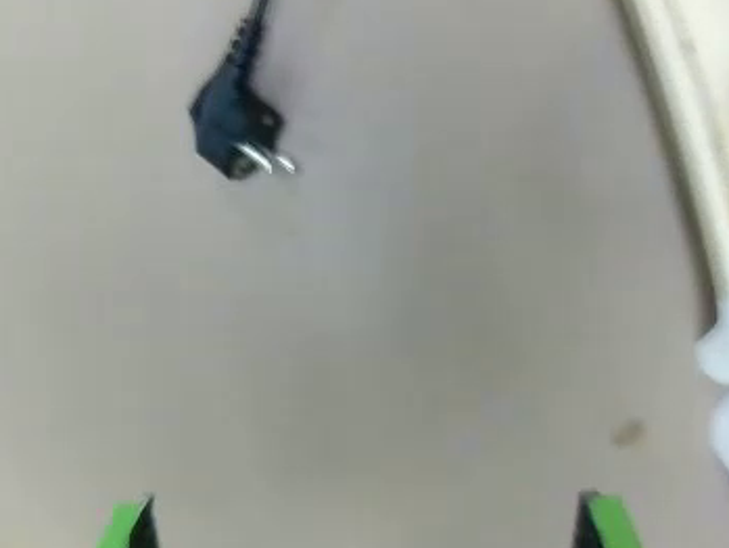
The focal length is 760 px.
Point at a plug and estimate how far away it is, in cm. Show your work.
Pixel: (237, 128)
Opposite edges: (190, 115), (261, 98)
Size in the image = sqrt((261 - 190)^2 + (115 - 98)^2) = 73 px
Physical size ≈ 3.2 cm
Distance from the camera = focal length * physical size / size in the image = 760 * 3.2 / 73 = 33.3 cm
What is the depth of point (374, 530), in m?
0.351
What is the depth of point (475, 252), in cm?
33.3
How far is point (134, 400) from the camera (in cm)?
35.7
